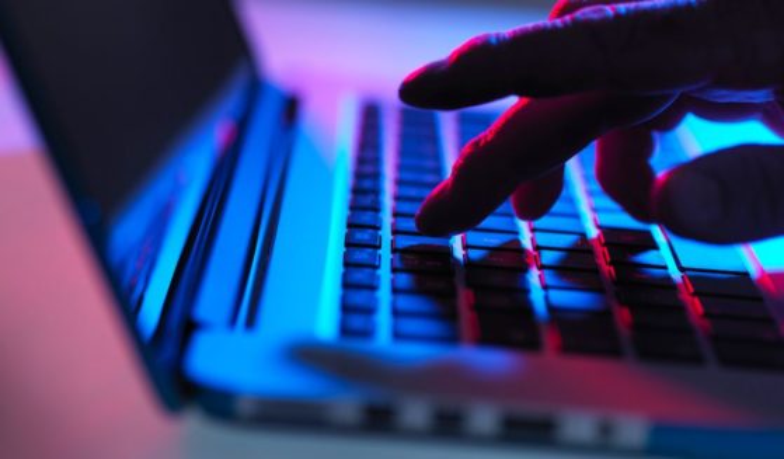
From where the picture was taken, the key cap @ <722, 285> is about 0.236 m away.
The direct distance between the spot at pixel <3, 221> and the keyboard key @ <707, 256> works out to 0.146 m.
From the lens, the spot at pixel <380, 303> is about 0.222 m away.
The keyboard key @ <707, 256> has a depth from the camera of 0.245 m.
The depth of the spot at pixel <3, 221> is 0.267 m.
